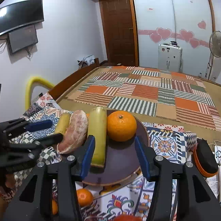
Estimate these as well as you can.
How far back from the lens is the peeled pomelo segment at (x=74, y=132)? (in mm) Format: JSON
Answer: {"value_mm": 188}
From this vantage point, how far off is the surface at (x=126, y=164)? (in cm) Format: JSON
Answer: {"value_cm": 17.4}
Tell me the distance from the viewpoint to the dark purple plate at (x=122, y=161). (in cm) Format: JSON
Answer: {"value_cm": 18.3}
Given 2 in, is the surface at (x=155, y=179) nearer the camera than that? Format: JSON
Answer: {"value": false}
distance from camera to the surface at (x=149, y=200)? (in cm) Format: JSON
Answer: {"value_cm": 12.2}
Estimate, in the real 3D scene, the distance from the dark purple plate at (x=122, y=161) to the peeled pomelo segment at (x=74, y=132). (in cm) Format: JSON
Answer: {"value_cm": 10.7}
